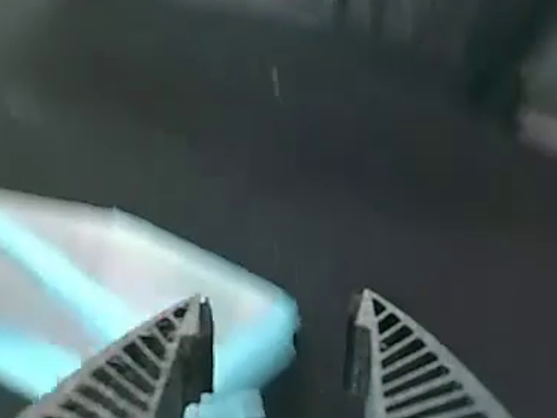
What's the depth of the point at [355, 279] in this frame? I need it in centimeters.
39.4 cm.
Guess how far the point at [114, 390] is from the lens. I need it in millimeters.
102 mm.
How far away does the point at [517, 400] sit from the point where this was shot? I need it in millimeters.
355 mm.
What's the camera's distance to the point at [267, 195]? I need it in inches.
16.9 in.
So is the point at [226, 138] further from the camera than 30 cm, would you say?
Yep.
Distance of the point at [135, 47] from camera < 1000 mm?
Yep.
